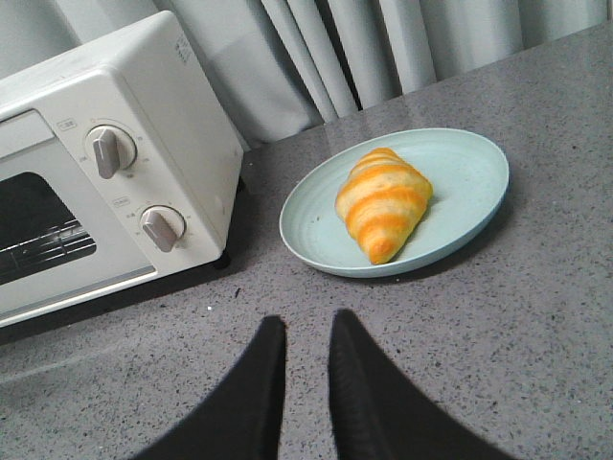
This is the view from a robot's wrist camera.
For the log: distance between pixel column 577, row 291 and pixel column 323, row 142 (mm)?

366 mm.

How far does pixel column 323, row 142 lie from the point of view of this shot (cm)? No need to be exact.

59 cm.

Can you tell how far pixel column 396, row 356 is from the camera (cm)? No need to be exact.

30 cm.

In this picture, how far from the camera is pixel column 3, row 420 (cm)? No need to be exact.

39 cm.

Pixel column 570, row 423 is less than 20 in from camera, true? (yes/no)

Yes.

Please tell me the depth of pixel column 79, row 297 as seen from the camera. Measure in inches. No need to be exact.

17 in.

